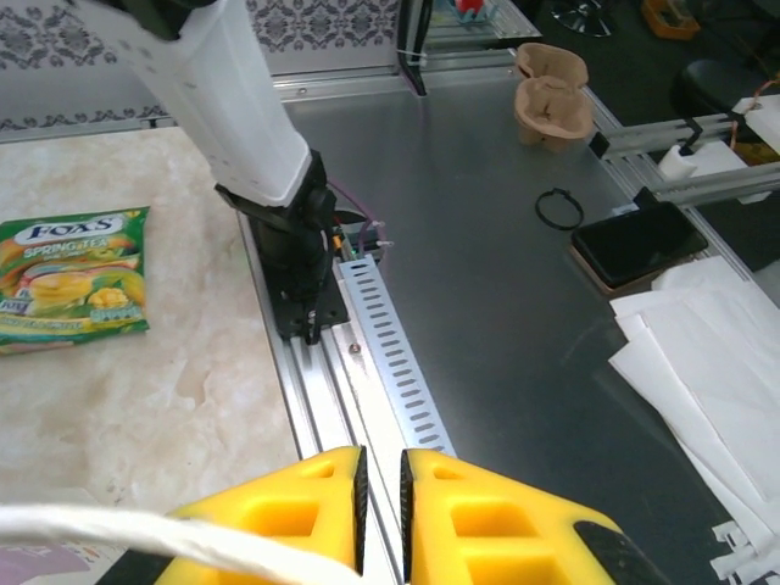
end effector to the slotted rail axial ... 33 centimeters
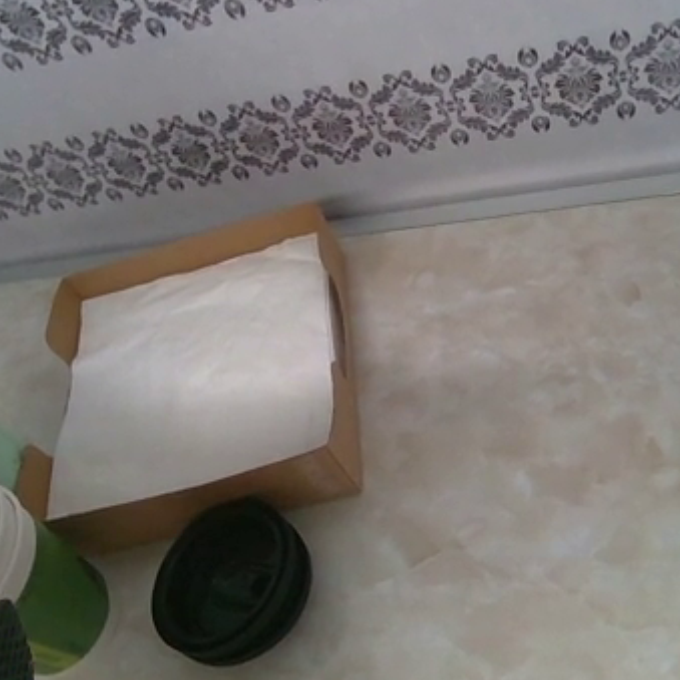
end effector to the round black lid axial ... 28 centimeters
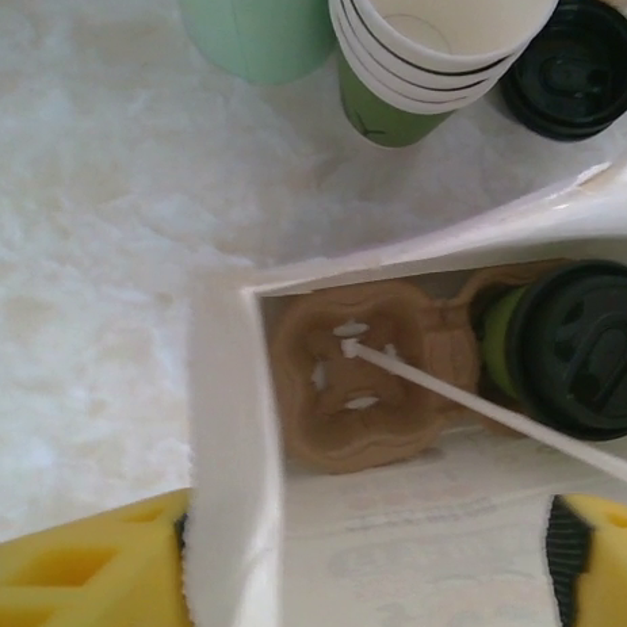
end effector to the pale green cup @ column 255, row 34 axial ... 25 centimeters
